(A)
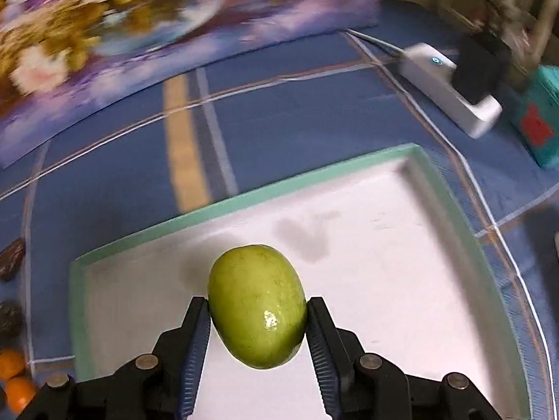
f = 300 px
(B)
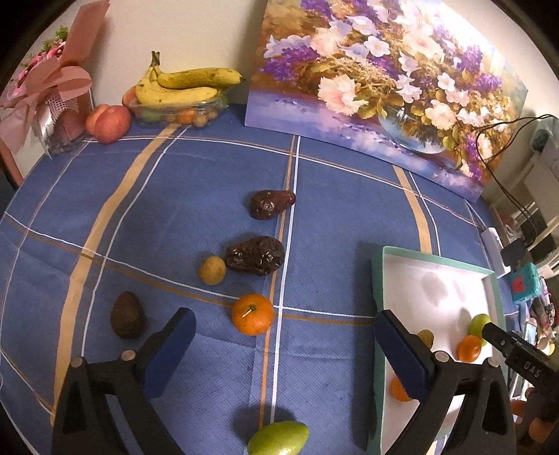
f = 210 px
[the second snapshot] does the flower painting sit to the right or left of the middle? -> right
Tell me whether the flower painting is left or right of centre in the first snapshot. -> left
